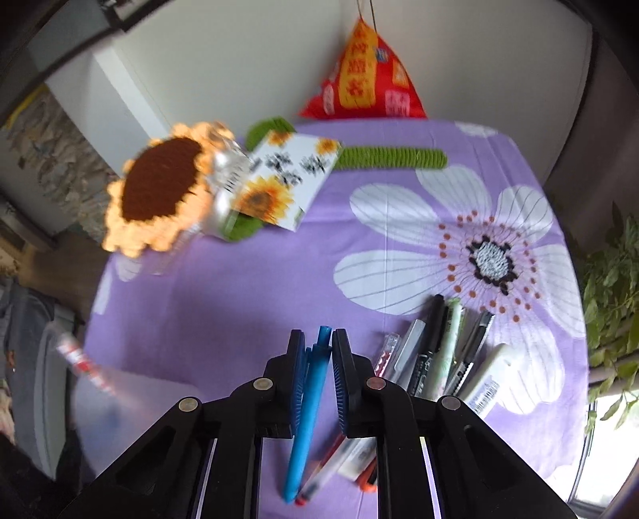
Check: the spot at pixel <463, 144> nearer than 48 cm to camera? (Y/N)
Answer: Y
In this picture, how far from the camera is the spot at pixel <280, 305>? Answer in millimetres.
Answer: Around 190 mm.
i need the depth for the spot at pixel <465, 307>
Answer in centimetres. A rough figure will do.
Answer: I'd estimate 16 cm.
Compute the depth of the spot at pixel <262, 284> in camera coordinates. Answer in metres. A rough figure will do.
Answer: Looks like 0.20 m.
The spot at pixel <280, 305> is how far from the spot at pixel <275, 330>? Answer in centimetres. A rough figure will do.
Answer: Roughly 2 cm.
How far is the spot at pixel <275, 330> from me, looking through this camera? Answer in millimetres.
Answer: About 182 mm.
